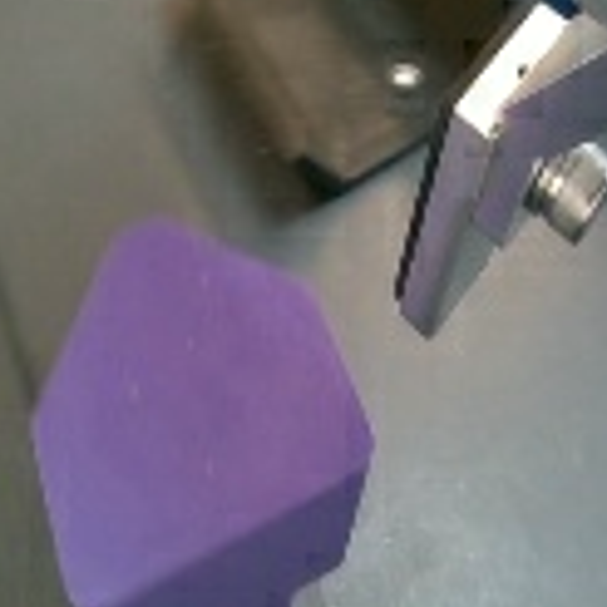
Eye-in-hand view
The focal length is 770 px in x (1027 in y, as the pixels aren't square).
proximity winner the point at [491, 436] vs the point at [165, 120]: the point at [491, 436]
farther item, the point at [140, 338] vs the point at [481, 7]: the point at [481, 7]
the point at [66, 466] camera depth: 5 inches
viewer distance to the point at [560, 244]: 13 inches
